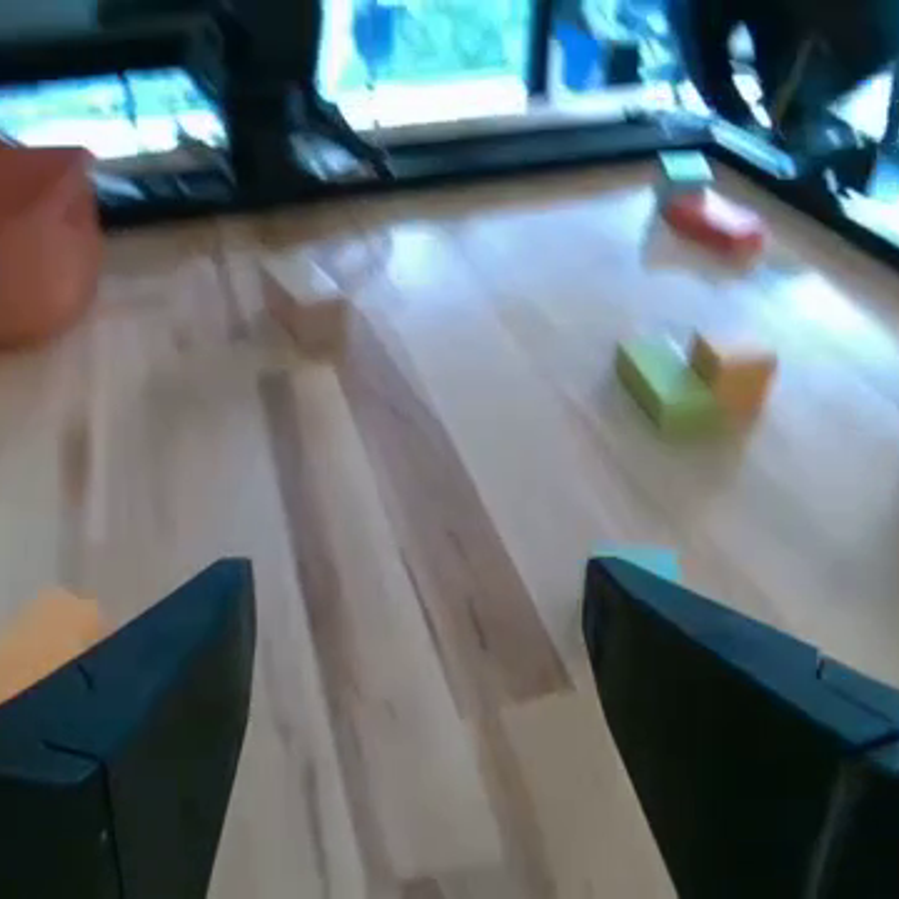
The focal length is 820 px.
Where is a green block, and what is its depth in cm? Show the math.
Pixel: (663, 383)
Edge pixels: (640, 405), (689, 371)
Size in pixels = √((689 − 640)² + (405 − 371)²) = 60 px
Actual size ≈ 3.0 cm
Distance = focal length × actual size ÷ size in pixels = 820 × 3.0 ÷ 60 = 41.0 cm
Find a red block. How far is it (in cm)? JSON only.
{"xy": [717, 223], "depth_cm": 53.6}
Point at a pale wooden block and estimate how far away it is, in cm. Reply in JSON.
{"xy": [56, 625], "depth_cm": 29.5}
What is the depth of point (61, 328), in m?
0.494
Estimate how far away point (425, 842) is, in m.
0.246
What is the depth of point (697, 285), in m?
0.505
